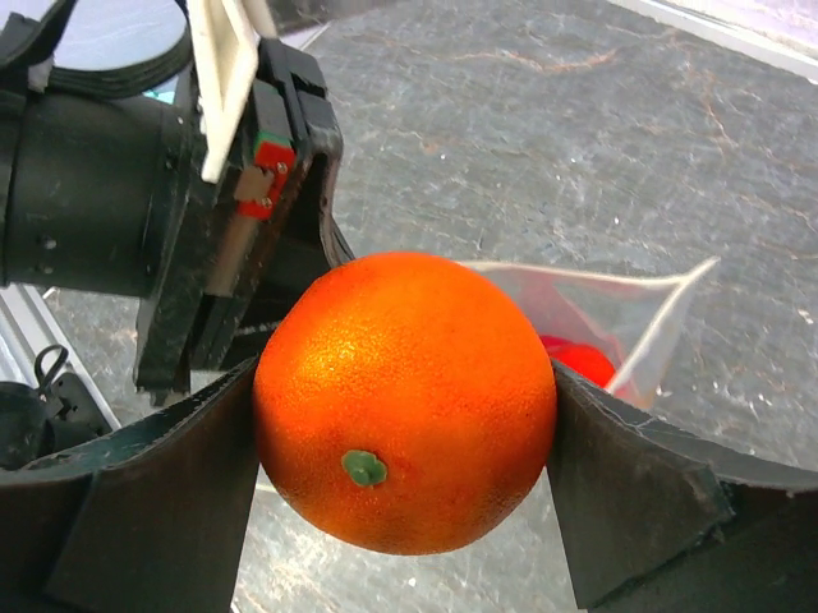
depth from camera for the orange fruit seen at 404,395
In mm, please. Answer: Looks like 105 millimetres.
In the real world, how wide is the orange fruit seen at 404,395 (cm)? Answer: Maybe 7.1 centimetres.
